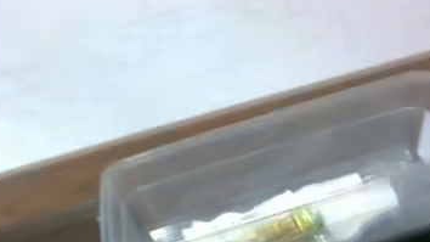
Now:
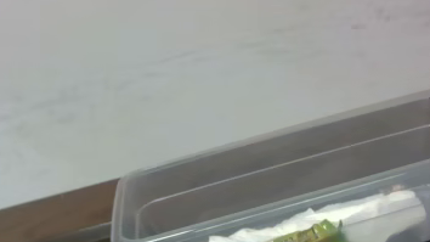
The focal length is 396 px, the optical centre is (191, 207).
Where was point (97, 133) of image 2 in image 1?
[70, 102]
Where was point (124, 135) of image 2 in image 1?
[98, 104]
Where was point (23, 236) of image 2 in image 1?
[3, 214]
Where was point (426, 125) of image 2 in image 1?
[403, 108]
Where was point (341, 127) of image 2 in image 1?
[321, 111]
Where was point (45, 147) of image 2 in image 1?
[16, 119]
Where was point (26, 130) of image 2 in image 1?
out of view
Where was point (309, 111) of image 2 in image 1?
[286, 75]
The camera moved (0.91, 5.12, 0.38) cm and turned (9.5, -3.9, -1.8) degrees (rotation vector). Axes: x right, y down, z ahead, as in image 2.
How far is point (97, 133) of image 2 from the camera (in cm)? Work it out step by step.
In image 1: (70, 102)
Lens distortion: small
Without the rotation = (70, 102) rotated by (-9.5, 3.9, 1.8) degrees = (104, 168)
Shift in y = 168 - 133 = 35 px
Pixels from centre = 168 - 207 = -39 px
Depth = (focal length * move down - pixels from centre * move ahead) / shift = (396 * 5.12 - (-39) * 0.38) / 35 = (2027.52 - (-14.82)) / 35 = 2042.34 / 35 = 58.4 cm
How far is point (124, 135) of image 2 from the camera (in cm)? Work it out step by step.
In image 1: (98, 104)
Lens distortion: small
Without the rotation = (98, 104) rotated by (-9.5, 3.9, 1.8) degrees = (130, 170)
Shift in y = 170 - 135 = 35 px
Pixels from centre = 170 - 207 = -37 px
Depth = (focal length * move down - pixels from centre * move ahead) / shift = (396 * 5.12 - (-37) * 0.38) / 35 = (2027.52 - (-14.06)) / 35 = 2041.58 / 35 = 58.3 cm
